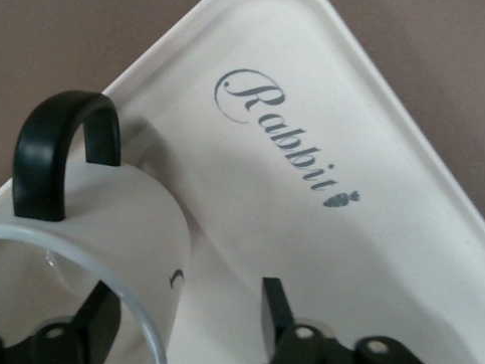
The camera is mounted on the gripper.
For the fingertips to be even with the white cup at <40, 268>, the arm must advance 28 mm.
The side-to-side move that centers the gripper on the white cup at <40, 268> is 76 mm left.
